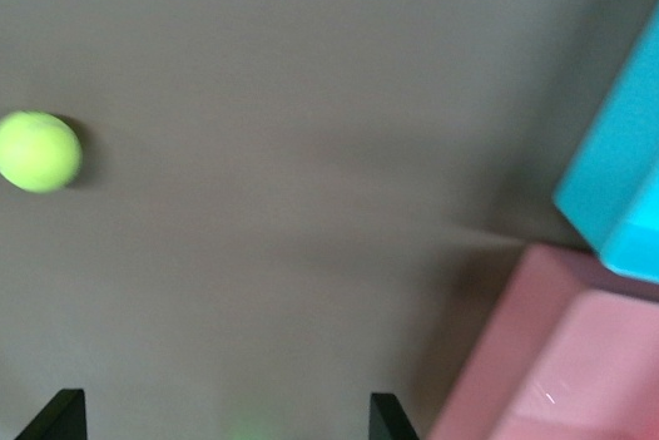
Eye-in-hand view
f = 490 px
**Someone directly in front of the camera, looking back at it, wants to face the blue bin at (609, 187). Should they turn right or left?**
left

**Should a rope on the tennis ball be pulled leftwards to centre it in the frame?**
no

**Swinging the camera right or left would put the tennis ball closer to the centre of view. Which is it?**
left

